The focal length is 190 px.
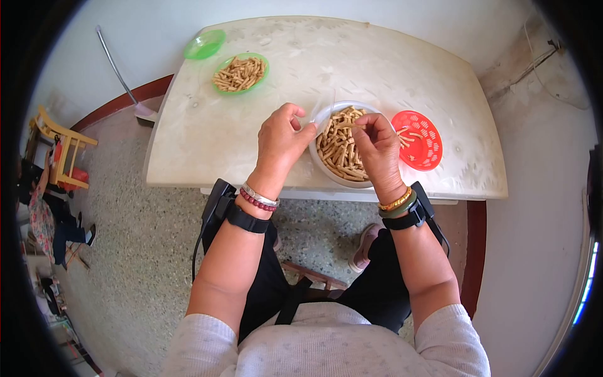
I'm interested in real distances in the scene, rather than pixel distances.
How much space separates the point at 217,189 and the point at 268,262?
18.2 cm

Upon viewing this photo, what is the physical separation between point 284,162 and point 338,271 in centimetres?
72.6

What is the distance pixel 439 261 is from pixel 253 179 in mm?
322

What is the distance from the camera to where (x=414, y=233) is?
0.886 ft

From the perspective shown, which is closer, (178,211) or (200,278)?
(200,278)

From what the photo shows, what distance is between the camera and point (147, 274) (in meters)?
0.772

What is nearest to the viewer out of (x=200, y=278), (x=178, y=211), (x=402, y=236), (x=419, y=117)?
(x=200, y=278)

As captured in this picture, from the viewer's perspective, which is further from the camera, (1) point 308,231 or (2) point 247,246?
(1) point 308,231

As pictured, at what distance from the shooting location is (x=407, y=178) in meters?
0.455

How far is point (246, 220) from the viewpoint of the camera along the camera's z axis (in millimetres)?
254

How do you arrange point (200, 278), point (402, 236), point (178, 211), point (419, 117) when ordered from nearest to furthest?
1. point (200, 278)
2. point (402, 236)
3. point (419, 117)
4. point (178, 211)

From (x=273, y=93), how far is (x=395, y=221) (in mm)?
428

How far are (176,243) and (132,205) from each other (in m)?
0.441

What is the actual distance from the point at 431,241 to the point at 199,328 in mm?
364

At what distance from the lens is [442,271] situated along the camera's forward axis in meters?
0.247

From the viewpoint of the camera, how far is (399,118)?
44.1 cm

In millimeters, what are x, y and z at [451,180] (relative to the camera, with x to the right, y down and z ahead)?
(431, -41, 467)

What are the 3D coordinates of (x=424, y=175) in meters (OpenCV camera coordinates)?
(0.314, -0.049, 0.459)

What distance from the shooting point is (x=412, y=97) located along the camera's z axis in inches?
19.54

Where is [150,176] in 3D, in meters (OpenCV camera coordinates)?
(-0.461, -0.050, 0.421)

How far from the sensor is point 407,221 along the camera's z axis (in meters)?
0.273

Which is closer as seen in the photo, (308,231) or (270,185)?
(270,185)

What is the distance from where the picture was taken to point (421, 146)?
1.527ft
